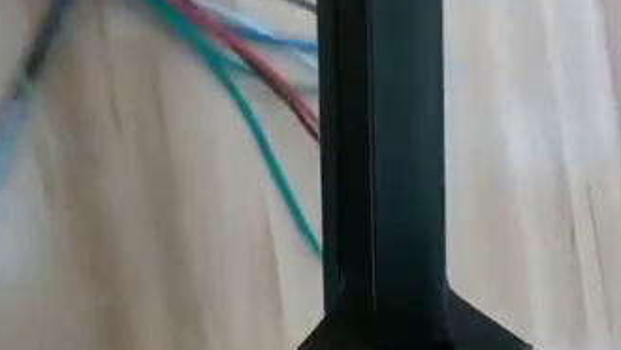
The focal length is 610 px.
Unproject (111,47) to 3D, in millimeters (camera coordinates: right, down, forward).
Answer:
(-51, -32, 161)

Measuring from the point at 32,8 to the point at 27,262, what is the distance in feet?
0.199

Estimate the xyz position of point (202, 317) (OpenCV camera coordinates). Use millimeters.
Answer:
(-28, 38, 162)

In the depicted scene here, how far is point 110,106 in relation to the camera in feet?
0.519

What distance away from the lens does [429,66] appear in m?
0.074

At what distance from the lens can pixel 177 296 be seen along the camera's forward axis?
6.26 inches

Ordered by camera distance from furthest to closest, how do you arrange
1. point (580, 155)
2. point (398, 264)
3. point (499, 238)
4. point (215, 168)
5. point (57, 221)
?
1. point (580, 155)
2. point (499, 238)
3. point (215, 168)
4. point (57, 221)
5. point (398, 264)

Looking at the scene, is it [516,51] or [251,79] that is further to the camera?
[516,51]

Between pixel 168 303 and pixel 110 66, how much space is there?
0.062 m

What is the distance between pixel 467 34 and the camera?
0.790 ft

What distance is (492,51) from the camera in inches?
9.76

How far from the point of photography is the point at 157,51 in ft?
0.549

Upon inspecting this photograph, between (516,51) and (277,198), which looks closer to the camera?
(277,198)

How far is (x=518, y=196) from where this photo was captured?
0.242m

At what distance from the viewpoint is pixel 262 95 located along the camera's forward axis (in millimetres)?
183

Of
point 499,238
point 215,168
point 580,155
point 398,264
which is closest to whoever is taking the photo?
point 398,264

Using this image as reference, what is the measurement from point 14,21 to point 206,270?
0.076 m

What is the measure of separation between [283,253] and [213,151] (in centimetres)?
3.5

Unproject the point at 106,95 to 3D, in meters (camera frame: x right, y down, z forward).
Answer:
(-0.051, -0.020, 0.158)

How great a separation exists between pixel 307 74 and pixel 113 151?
65 millimetres

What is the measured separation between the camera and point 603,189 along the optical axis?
0.286 m

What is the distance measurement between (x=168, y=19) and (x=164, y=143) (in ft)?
0.114

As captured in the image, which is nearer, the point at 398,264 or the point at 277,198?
the point at 398,264
